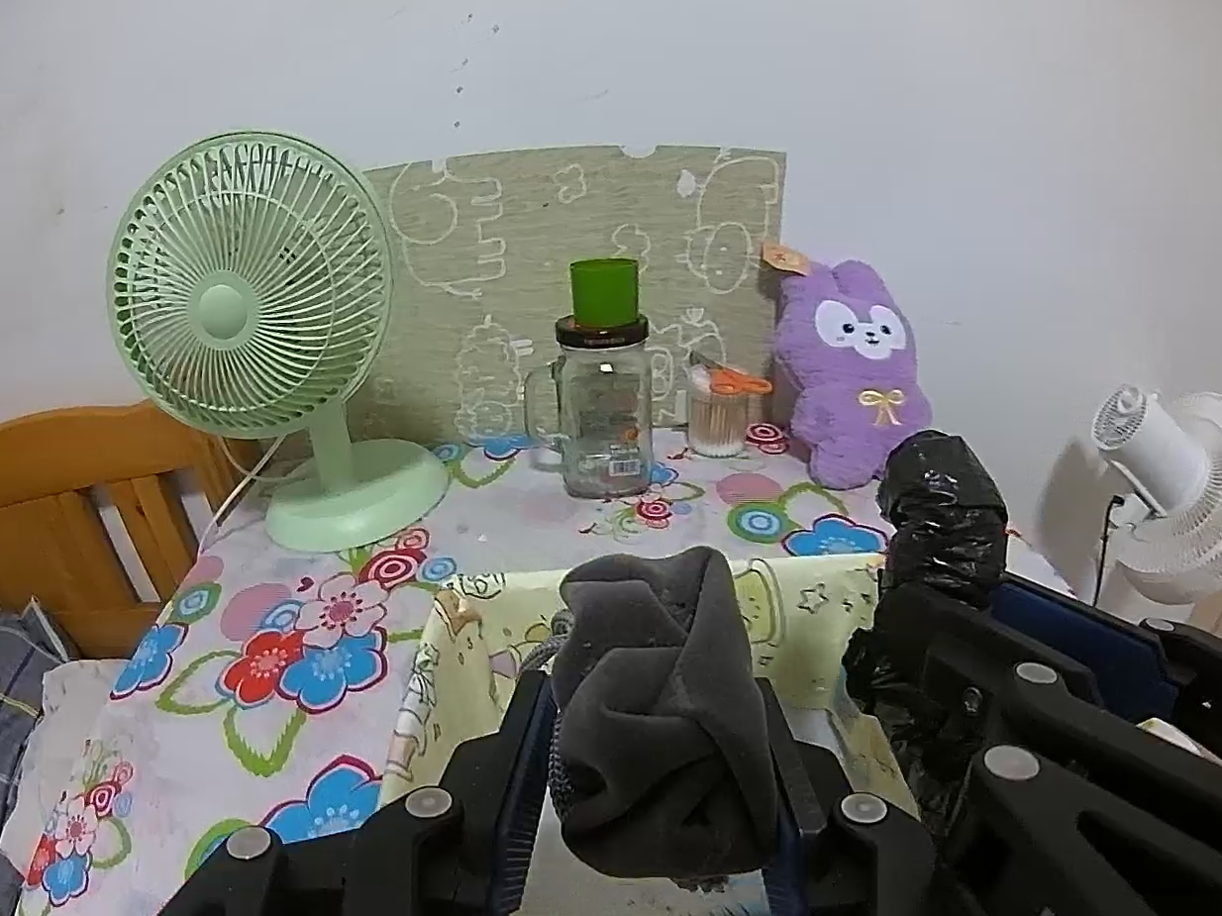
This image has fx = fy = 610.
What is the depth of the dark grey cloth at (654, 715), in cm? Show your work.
True span ≈ 2.9 cm
Edge pixels: (557, 725), (762, 706)
Span in the image = √((762 − 557)² + (725 − 706)²) = 206 px
Depth = focal length × true span / span in the image = 610 × 2.9 / 206 = 8.6 cm
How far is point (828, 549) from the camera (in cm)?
43.7
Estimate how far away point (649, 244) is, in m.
0.53
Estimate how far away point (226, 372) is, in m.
0.32
